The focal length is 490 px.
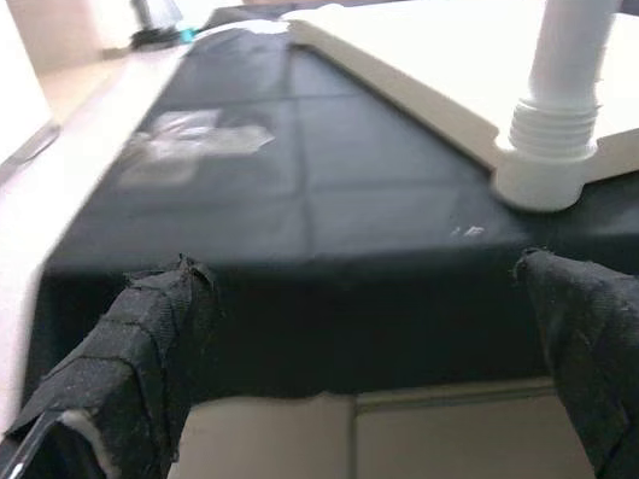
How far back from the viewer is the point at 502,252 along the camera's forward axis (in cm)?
27.1

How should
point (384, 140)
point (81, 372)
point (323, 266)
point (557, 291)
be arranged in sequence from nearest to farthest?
point (81, 372), point (557, 291), point (323, 266), point (384, 140)

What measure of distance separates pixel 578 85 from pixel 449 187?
3.92 inches

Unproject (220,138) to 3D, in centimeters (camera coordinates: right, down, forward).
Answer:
(-8.4, -8.5, 41.8)

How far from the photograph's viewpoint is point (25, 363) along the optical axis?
0.911 ft

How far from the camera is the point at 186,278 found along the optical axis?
0.091 metres

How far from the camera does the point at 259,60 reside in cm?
62.0

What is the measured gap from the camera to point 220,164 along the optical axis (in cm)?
37.5

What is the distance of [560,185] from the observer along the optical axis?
0.920 ft

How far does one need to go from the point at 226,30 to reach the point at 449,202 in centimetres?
59.5

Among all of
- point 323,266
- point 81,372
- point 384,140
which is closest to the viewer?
point 81,372

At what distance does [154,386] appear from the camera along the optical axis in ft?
0.244

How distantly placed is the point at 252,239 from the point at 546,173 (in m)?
0.175

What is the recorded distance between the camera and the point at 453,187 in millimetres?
327

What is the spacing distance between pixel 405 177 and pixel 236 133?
0.162 m

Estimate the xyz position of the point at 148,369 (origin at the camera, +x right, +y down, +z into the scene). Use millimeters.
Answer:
(-25, 19, 72)

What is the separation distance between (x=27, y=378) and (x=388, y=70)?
390 mm

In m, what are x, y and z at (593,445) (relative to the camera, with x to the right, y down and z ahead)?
(0.044, 0.033, 0.077)

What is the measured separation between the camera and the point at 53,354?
0.916 feet

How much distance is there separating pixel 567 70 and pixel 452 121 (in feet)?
0.425

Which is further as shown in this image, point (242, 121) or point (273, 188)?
point (242, 121)

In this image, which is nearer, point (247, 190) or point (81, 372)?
point (81, 372)

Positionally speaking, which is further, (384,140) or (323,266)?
(384,140)
